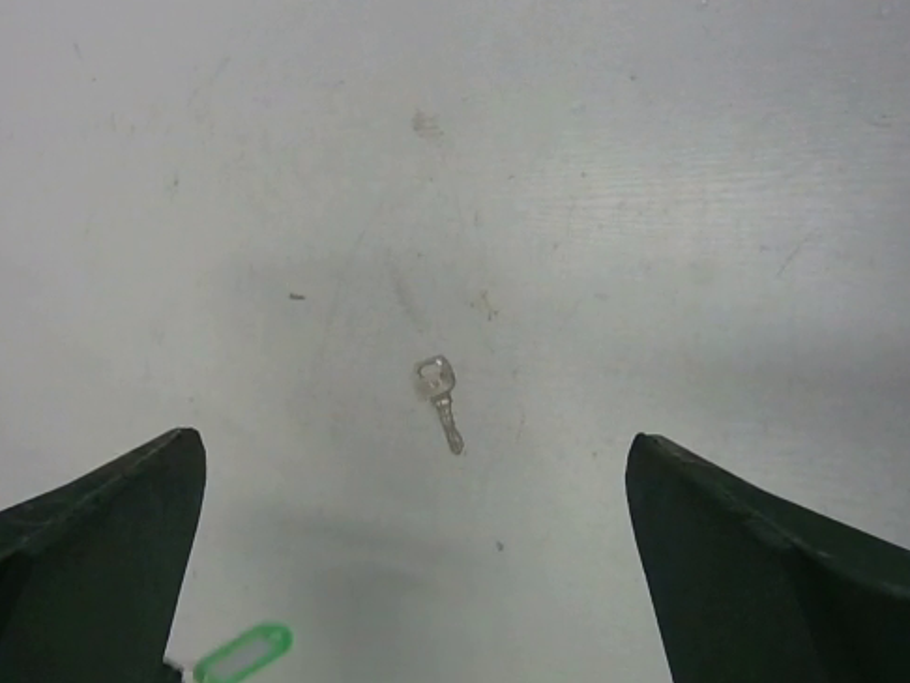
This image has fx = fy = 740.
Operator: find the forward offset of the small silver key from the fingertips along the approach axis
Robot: Measured along the approach axis, the fingertips are short of the small silver key by 16.7 centimeters.
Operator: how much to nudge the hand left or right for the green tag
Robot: Centering the tool tip on the green tag calls for a sideways translation of 11.7 centimeters left.
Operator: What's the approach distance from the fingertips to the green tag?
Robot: The remaining forward travel before the fingers are even with the green tag is 9.2 centimeters.
